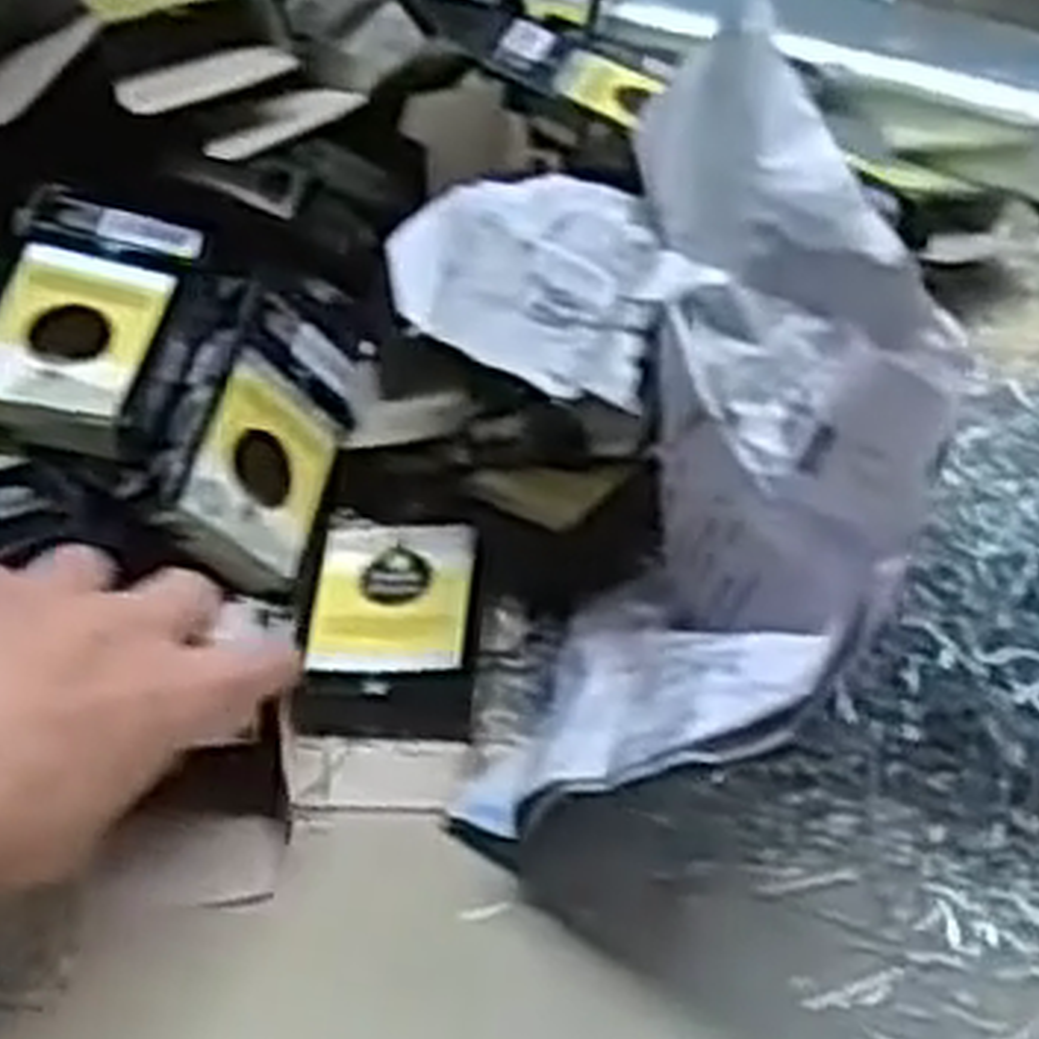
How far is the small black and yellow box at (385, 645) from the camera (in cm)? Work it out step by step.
Edges: (384, 523), (384, 740)
Actual size ≈ 6.5 cm
Size in pixels = 740 − 523 = 217 px
Focal length ≈ 1790 px
Distance from the camera = focal length × actual size ÷ size in pixels = 1790 × 6.5 ÷ 217 = 53.6 cm
